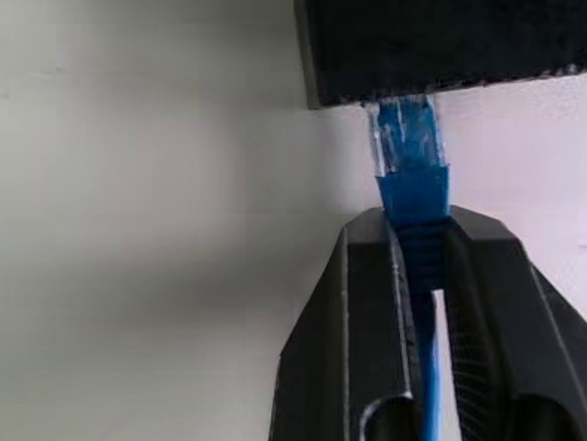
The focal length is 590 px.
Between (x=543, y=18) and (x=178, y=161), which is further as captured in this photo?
(x=178, y=161)

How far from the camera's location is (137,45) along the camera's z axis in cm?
9.7

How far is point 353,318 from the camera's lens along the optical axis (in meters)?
0.068

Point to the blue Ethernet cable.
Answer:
[414, 183]

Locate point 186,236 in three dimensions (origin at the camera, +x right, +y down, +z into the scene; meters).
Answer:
(-0.018, 0.003, 0.103)

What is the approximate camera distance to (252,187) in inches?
4.06

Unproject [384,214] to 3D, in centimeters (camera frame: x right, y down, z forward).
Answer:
(1.4, -0.1, 9.1)

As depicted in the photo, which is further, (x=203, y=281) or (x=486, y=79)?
(x=203, y=281)

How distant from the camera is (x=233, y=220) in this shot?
0.104 meters

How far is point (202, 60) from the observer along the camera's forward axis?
99 mm

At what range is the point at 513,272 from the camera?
0.238 feet

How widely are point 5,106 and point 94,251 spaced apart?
0.028 meters

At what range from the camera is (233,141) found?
0.102m

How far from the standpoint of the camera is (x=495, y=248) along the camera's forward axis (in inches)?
3.02

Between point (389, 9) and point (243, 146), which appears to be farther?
point (243, 146)

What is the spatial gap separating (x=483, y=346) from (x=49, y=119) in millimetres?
76

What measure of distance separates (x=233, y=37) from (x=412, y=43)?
0.036m
